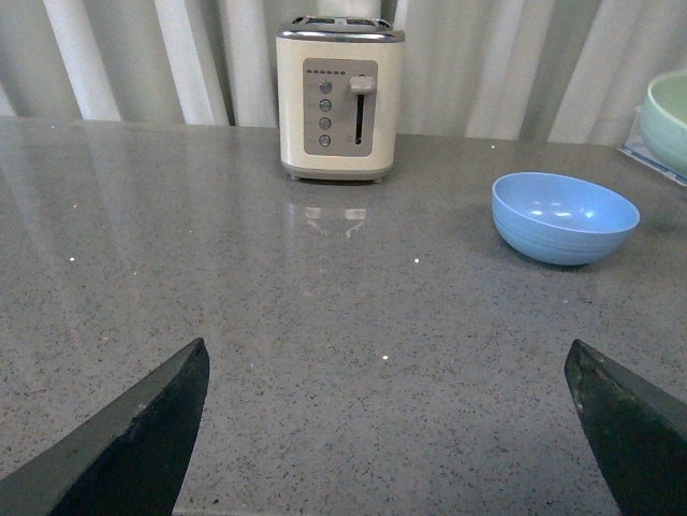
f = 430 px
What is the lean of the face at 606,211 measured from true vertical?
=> 25 degrees
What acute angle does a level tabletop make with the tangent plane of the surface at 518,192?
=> 68 degrees
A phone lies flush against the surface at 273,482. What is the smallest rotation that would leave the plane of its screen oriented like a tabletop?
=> 0 degrees
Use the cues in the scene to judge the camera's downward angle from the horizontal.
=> 31 degrees
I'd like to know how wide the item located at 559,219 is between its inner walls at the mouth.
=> 12.8 cm
